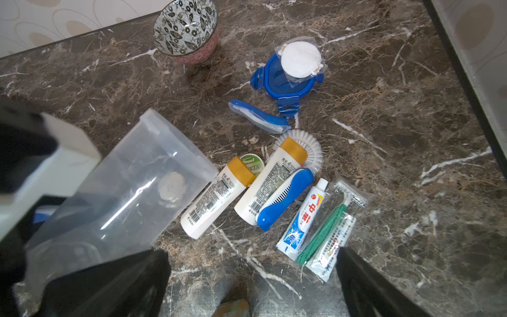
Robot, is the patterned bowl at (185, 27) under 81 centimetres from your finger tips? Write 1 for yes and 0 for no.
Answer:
1
